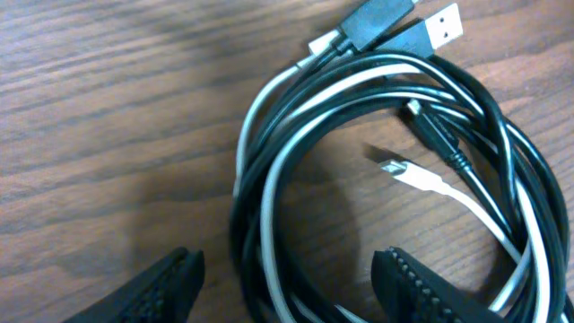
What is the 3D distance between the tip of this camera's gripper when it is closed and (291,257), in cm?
1.0

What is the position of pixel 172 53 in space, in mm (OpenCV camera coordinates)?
(-52, -48, 128)

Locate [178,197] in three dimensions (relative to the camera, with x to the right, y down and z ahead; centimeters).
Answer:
(-4.3, 1.4, 11.3)

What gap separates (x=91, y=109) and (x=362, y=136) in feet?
0.374

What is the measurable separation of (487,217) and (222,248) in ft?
0.355

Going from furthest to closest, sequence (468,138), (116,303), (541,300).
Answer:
(468,138), (541,300), (116,303)

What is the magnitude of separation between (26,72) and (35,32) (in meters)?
0.019

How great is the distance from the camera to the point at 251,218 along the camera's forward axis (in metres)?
0.105

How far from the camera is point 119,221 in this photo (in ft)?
0.359

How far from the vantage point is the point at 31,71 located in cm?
12.1

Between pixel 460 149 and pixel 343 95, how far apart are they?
0.060 meters

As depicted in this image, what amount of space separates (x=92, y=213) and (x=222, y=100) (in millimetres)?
67

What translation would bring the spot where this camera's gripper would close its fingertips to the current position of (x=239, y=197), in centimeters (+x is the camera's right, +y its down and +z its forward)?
(-1.7, -2.1, 0.9)

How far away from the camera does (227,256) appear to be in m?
0.110

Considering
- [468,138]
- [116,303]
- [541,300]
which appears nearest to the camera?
[116,303]

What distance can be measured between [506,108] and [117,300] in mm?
166

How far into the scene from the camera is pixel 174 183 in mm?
115

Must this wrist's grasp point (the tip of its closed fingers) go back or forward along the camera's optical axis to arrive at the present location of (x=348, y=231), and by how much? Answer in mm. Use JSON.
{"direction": "forward", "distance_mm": 20}

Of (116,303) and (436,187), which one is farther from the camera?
(436,187)

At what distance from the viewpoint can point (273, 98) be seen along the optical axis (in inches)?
4.96

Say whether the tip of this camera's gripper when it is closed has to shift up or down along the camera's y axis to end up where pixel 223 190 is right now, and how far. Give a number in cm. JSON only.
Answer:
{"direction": "up", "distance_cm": 2.2}

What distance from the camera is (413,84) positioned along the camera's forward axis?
11.4 centimetres

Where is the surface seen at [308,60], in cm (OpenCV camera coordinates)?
(0.8, -4.5, 12.8)

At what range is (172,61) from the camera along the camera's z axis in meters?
0.127

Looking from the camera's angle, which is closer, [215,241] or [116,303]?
[116,303]

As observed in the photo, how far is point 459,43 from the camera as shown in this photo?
0.141 meters
